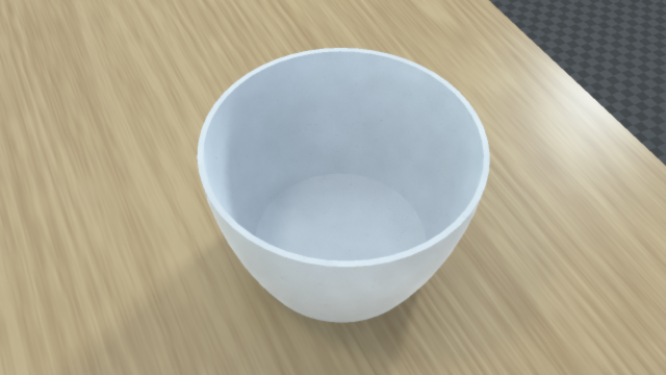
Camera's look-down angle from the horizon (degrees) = 52°
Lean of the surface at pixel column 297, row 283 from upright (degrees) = 8°
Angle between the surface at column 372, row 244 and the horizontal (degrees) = 0°
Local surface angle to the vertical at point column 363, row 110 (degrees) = 12°
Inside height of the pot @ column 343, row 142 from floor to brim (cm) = 8.8 cm
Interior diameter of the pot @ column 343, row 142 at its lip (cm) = 14.1 cm
